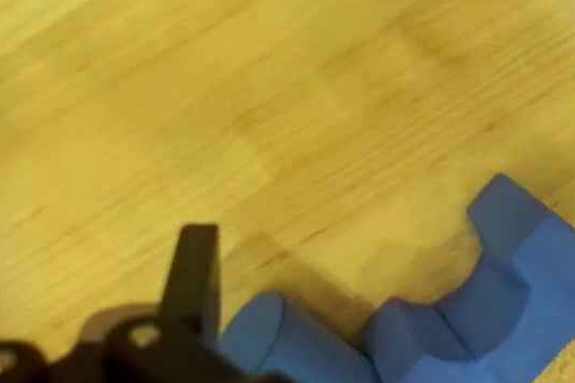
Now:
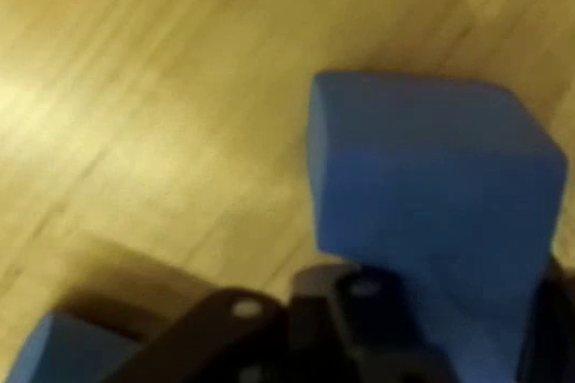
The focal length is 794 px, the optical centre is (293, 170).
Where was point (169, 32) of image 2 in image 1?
[385, 181]
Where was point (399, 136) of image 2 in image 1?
[516, 274]
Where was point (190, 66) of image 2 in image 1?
[386, 203]
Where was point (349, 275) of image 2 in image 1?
on the gripper
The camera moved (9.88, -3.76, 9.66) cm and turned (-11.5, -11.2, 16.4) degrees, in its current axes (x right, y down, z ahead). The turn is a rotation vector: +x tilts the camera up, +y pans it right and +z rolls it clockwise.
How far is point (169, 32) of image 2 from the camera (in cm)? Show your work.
Same point in image 1: (385, 181)
Lens distortion: small
Without the rotation = (385, 181) rotated by (11.5, 11.2, -16.4) degrees = (526, -33)
Parallax in x = 526 - 169 = 357 px
Pixels from centre = 526 - 293 = 233 px
Depth = (focal length * move right - pixels from centre * move ahead) / parallax = (794 * 9.88 - 233 * 9.66) / 357 = (7844.72 - 2250.78) / 357 = 5593.94 / 357 = 15.7 cm
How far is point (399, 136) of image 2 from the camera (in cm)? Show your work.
Same point in image 1: (516, 274)
Lens distortion: small
Without the rotation = (516, 274) rotated by (11.5, 11.2, -16.4) degrees = (694, 21)
Parallax in x = 694 - 399 = 295 px
Pixels from centre = 694 - 293 = 401 px
Depth = (focal length * move right - pixels from centre * move ahead) / parallax = (794 * 9.88 - 401 * 9.66) / 295 = (7844.72 - 3873.66) / 295 = 3971.06 / 295 = 13.5 cm
